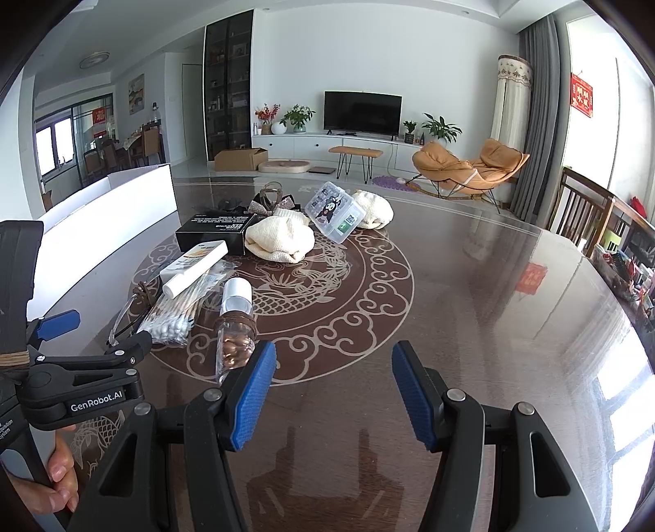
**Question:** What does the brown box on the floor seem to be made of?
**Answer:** It seems to be made of cardboard.

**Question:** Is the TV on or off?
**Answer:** Off

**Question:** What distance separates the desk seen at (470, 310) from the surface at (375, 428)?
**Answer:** 16.5 cm

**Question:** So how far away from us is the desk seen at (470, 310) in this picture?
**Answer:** 23.9 cm

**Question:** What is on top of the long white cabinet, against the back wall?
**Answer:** A television

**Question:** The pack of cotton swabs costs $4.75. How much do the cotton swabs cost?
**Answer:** The cotton swabs cost $4.75.

